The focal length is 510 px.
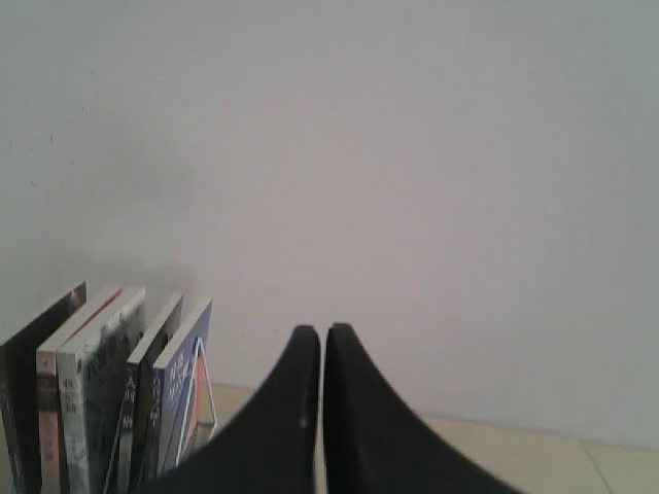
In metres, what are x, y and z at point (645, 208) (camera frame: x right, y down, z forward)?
(0.378, -0.020, 0.610)

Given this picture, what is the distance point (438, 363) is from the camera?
0.709 meters

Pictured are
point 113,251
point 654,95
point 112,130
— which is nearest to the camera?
point 654,95

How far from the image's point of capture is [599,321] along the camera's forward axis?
0.662 meters

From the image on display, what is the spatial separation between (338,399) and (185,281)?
65.0cm

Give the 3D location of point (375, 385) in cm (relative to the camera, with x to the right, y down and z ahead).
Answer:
(0.8, 2.8, 8.9)

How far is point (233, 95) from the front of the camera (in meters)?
0.620

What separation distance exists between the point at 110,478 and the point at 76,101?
441 millimetres

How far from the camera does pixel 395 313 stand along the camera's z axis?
0.691 meters

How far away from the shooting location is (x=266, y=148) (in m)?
0.636

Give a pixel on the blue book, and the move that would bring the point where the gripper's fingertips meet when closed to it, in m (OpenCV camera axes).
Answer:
[176, 404], offset (-0.144, 0.140, 0.369)

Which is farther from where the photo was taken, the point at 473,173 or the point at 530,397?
the point at 530,397

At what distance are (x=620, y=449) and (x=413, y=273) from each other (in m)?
0.388

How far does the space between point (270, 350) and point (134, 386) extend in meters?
0.302

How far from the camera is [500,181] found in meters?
0.618

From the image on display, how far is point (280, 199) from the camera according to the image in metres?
0.655

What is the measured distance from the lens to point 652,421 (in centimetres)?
70.1

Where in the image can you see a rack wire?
(208, 385)

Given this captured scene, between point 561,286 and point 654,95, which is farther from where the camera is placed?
point 561,286
